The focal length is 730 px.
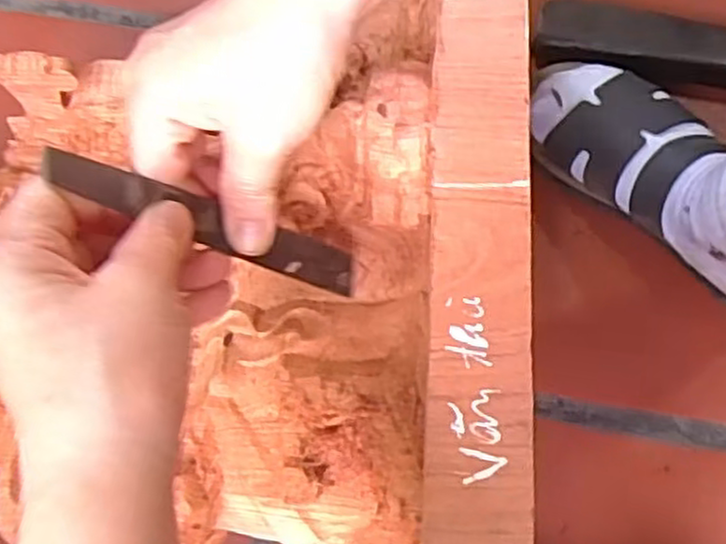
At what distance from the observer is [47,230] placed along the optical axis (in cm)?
23.9

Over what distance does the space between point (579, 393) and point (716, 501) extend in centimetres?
10.8

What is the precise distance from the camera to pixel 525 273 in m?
0.285

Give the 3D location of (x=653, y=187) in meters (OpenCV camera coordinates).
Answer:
(0.184, -0.054, 0.466)

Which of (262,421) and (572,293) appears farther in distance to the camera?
(572,293)

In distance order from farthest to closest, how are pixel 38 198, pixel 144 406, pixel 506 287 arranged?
pixel 506 287
pixel 38 198
pixel 144 406

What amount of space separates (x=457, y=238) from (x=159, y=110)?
0.123 meters

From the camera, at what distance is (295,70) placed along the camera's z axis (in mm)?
250

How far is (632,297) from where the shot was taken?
20.22 inches

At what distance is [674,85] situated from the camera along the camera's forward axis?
1.837 feet

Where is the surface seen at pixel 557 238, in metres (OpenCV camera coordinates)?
(0.139, -0.024, 0.527)

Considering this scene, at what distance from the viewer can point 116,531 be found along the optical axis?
18.4cm

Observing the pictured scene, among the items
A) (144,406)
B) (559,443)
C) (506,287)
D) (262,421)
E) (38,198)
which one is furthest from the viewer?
(559,443)

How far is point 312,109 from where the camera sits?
0.846ft

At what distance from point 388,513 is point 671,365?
275 millimetres

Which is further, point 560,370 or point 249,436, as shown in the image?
point 560,370

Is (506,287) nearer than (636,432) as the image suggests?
Yes

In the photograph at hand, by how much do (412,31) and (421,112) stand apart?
88 millimetres

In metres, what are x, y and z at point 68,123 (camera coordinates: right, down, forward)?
(-0.190, -0.096, 0.473)

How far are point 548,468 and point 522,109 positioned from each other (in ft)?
0.882

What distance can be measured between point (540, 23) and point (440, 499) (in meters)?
0.401

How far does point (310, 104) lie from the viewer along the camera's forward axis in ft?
0.842

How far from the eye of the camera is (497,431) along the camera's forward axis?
0.882 feet
